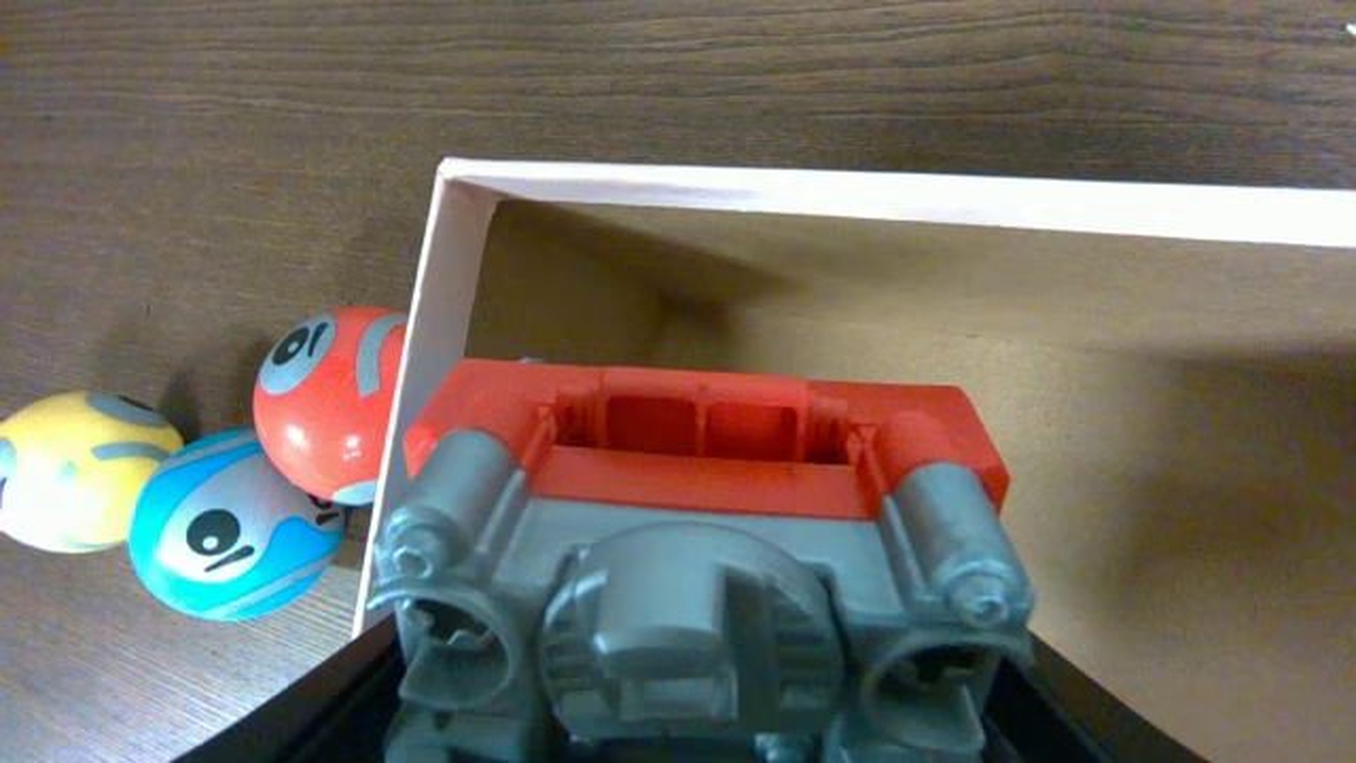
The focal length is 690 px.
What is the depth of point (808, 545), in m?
0.071
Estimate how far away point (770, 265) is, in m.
0.141
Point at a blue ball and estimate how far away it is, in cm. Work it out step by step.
Location: (234, 539)
Edges: (156, 470), (293, 596)
Span in the image = sqrt((293 - 156)^2 + (596 - 470)^2) = 186 px
Physical span: about 5.6 cm
Distance = focal length * physical span / span in the image = 690 * 5.6 / 186 = 20.8 cm
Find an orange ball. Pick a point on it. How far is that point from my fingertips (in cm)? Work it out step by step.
Where the fingertips would meet: at (670, 631), depth: about 9.5 cm
Orange ball: at (331, 367), depth: about 18.8 cm
Forward = object depth - fingertip depth = 18.8 - 9.5 = 9.3 cm
Right of the fingertips: about -9.3 cm
Down from the fingertips: about -3.8 cm
Distance = sqrt(forward^2 + right^2 + down^2) = sqrt(9.3^2 + (-9.3)^2 + (-3.8)^2) = 13.7 cm
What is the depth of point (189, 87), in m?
0.305
